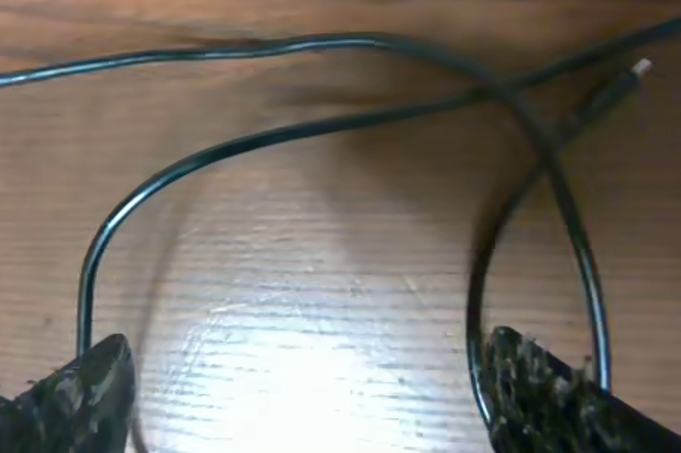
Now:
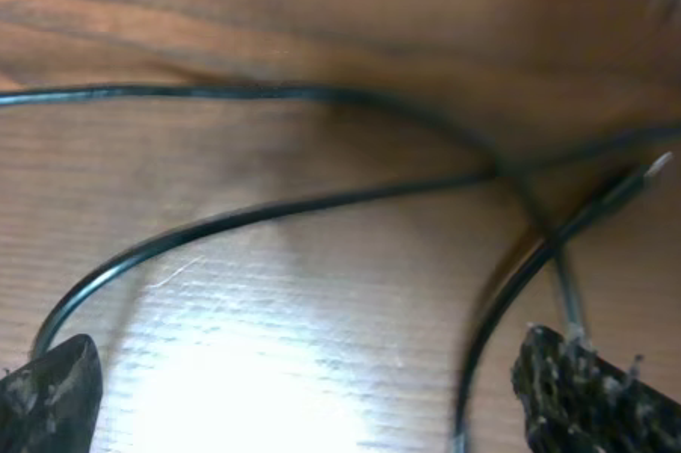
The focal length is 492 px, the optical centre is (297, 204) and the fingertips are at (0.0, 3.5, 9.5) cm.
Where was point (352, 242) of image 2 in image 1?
[358, 176]
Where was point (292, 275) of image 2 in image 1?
[306, 213]
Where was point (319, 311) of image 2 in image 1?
[333, 245]
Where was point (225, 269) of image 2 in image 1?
[247, 214]
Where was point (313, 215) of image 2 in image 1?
[319, 144]
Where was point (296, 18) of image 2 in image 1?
out of view
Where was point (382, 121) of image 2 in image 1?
[377, 62]
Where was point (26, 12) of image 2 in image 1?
[62, 8]
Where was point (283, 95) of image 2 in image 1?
[286, 49]
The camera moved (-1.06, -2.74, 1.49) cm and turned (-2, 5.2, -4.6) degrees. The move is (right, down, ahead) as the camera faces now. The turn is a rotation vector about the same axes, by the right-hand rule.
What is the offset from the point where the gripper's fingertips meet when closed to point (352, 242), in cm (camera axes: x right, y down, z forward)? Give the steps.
Match in image 1: (358, 176)
Lens distortion: small
With the camera's turn undone = (358, 176) rotated by (2, -5.2, 4.6) degrees = (316, 162)
Shift in y = 162 - 242 = -80 px
Pixels from centre = 162 - 204 = -42 px
Depth = (focal length * move down - pixels from centre * move ahead) / shift = (492 * (-2.74) - (-42) * 1.49) / (-80) = (-1348.08 - (-62.58)) / (-80) = -1285.5 / (-80) = 16.1 cm
Right of the camera = (x - centre x) * depth / focal length = (352 - 297) * 16.1 / 492 = 1.8 cm
Down from the camera = (y - centre y) * depth / focal length = (242 - 204) * 16.1 / 492 = 1.2 cm
Offset = (right, down, depth) - fingertips = (1.8, 1.2, 16.1) - (0.0, 3.5, 9.5) = (1.8, -2.3, 6.6) cm
Between the fingers? no
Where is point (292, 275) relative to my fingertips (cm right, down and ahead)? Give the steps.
Match in image 1: (306, 213)
Lens distortion: small
With the camera's turn undone = (306, 213) rotated by (2, -5.2, 4.6) degrees = (261, 195)
Shift in y = 195 - 275 = -80 px
Pixels from centre = 195 - 204 = -9 px
Depth = (focal length * move down - pixels from centre * move ahead) / shift = (492 * (-2.74) - (-9) * 1.49) / (-80) = (-1348.08 - (-13.41)) / (-80) = -1334.67 / (-80) = 16.7 cm
Right of the camera = (x - centre x) * depth / focal length = (292 - 297) * 16.7 / 492 = -0.2 cm
Down from the camera = (y - centre y) * depth / focal length = (275 - 204) * 16.7 / 492 = 2.4 cm
Offset = (right, down, depth) - fingertips = (-0.2, 2.4, 16.7) - (0.0, 3.5, 9.5) = (-0.2, -1.1, 7.2) cm
Between the fingers? no
